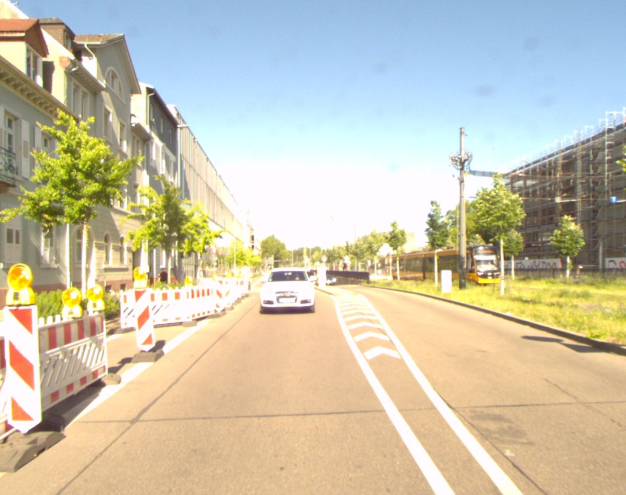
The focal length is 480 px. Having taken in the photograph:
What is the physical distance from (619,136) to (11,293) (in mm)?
75376

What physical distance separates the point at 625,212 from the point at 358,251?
3658 centimetres

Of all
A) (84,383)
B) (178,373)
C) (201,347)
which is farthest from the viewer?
(201,347)

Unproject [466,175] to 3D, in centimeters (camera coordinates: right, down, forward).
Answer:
(875, -406, 2811)

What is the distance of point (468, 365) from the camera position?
7751 mm

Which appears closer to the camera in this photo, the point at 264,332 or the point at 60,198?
the point at 264,332

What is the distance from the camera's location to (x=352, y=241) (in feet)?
239

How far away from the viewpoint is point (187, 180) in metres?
50.6

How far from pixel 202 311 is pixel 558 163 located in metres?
79.4

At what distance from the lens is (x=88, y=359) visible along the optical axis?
616 cm

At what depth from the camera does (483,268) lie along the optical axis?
39.6m

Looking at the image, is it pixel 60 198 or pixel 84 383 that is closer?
pixel 84 383

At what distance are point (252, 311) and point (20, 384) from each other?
14644 mm

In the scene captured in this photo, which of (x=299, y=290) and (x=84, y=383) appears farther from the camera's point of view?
(x=299, y=290)

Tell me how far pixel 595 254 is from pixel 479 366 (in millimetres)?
77116

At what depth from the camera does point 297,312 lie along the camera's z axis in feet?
56.7

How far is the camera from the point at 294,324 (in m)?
14.0

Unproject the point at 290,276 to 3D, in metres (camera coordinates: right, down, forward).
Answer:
(-0.98, 1.23, 19.39)

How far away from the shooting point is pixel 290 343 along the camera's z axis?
10560mm

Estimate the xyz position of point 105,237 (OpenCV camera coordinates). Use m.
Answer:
(-11.62, -0.51, 26.08)

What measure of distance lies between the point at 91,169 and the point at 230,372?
8.96m

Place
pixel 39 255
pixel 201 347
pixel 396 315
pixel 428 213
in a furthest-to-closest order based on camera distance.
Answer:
pixel 428 213, pixel 39 255, pixel 396 315, pixel 201 347

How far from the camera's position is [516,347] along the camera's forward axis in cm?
928
